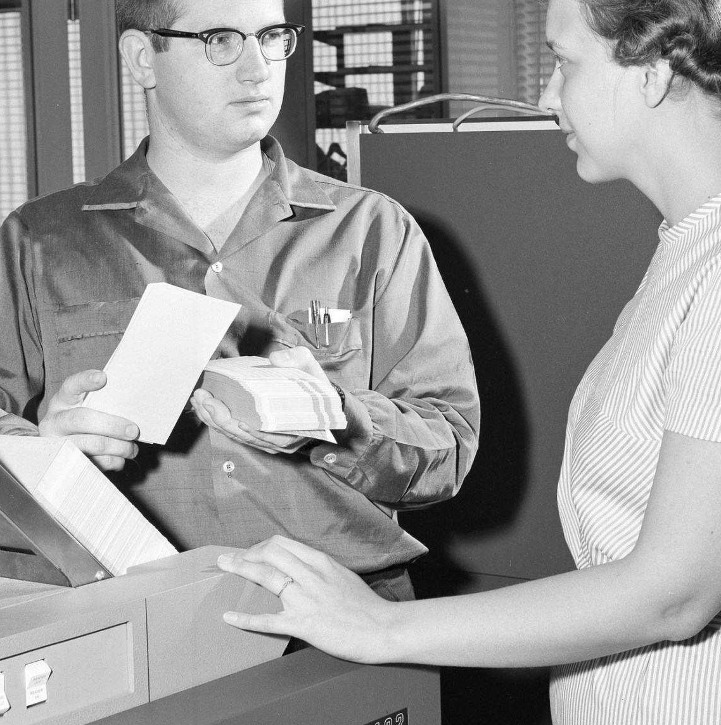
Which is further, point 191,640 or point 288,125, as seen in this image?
point 288,125

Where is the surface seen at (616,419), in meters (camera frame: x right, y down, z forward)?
(0.20, 0.04, 1.19)

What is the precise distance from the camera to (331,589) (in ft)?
3.66

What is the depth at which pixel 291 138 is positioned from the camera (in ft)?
17.9

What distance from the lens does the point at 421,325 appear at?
5.95 ft

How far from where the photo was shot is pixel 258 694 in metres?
1.05

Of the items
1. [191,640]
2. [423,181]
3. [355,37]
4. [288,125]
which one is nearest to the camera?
[191,640]

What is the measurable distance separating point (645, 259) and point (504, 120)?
1.10 feet

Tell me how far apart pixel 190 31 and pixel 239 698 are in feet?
3.19

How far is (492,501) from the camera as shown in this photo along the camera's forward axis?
2.27 metres

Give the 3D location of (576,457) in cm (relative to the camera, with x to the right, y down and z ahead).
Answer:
(17, 8, 125)

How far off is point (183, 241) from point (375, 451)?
0.38 metres

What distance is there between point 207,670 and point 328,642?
3.5 inches

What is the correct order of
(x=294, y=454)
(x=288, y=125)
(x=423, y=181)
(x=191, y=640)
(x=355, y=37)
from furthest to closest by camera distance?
(x=355, y=37)
(x=288, y=125)
(x=423, y=181)
(x=294, y=454)
(x=191, y=640)

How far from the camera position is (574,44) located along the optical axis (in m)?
1.24

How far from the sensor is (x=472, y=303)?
2254 millimetres

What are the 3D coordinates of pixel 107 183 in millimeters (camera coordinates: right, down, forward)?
(-292, -207, 1825)

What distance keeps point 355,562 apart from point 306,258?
357mm

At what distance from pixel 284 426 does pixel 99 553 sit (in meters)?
0.19

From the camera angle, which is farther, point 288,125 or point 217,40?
point 288,125

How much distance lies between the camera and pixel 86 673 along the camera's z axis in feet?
3.38

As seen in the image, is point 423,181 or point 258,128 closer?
point 258,128

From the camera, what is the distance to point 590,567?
1.13 m
